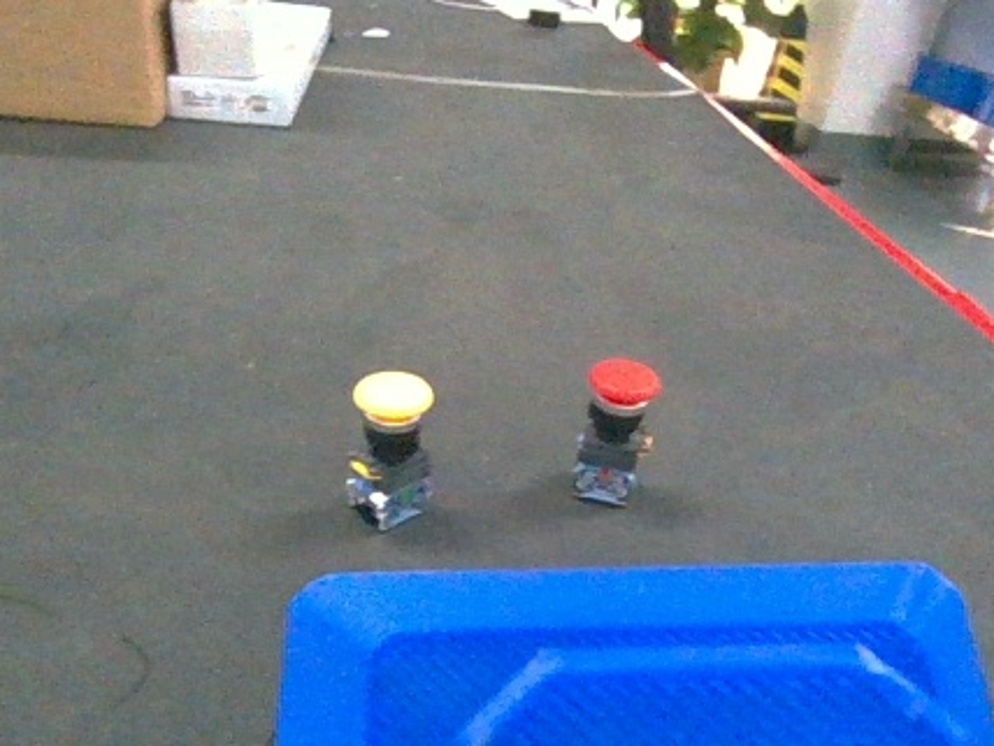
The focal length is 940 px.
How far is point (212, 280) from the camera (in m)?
0.757
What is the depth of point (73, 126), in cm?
102.1
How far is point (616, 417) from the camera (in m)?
0.516
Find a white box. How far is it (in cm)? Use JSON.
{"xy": [217, 8], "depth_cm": 103.7}
